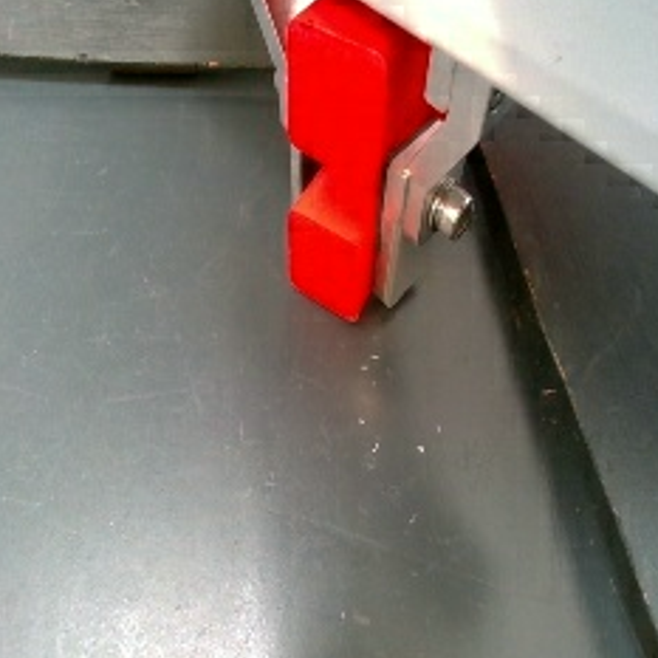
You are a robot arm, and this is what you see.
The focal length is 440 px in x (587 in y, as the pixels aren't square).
**Question:** Taking depth into account, what's the distance between the dark grey floor at (x=173, y=444) and the point at (x=148, y=523)? Use centimetres.
**Answer:** about 1.6 centimeters

**Question:** Give the depth of the dark grey floor at (x=173, y=444) relative to the camera. Use centimetres.
**Answer:** about 11.7 centimeters

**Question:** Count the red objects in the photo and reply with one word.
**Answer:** One

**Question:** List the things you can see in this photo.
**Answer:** A red notched block, metal gripper fingers, a bolt and a dark grey surface.

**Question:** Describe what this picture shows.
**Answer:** A bright notched object sits between the metal fingers of a gripper, above a scuffed dark grey surface.

**Question:** What's the camera's distance to the point at (x=179, y=402)? Use centimetres.
**Answer:** about 12.2 centimeters

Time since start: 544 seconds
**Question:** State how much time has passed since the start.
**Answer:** 544 seconds have passed since the start.

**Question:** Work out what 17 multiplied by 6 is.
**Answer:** It is 102

